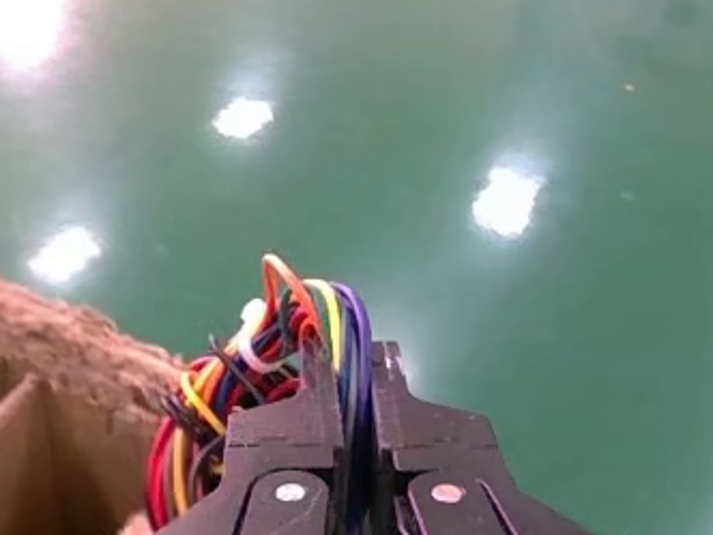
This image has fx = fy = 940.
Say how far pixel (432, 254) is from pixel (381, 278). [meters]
0.14 meters.
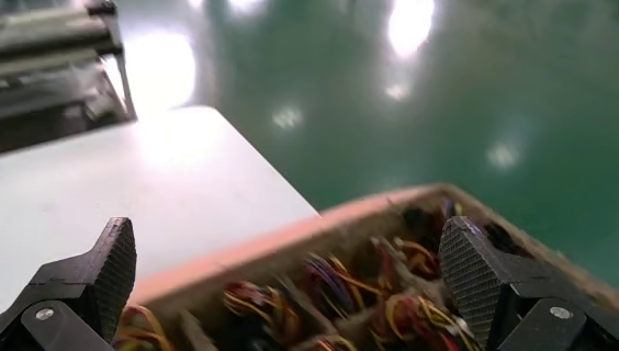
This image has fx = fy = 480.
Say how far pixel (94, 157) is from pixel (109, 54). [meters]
0.44 meters.
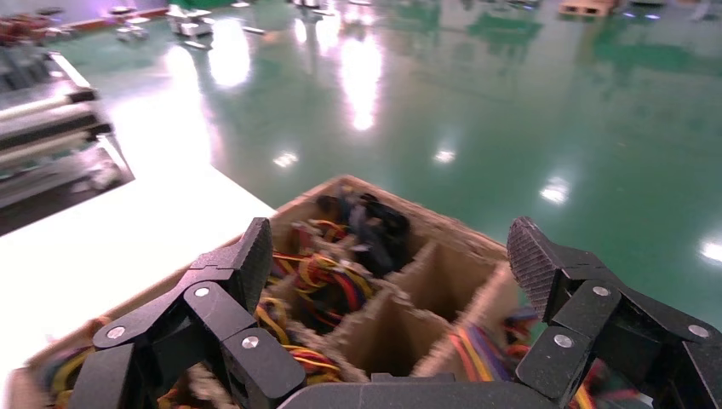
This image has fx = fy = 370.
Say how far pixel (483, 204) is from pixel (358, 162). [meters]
0.86 meters.
